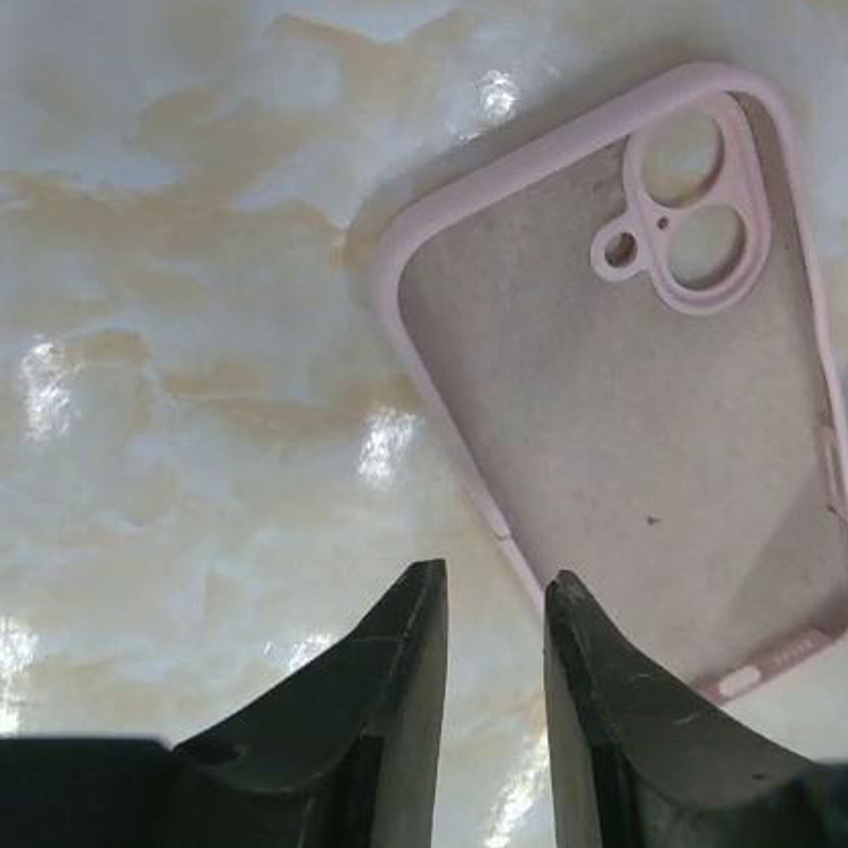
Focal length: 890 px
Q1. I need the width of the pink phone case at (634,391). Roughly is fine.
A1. 8 centimetres.

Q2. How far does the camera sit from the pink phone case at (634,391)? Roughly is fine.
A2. 18 centimetres.

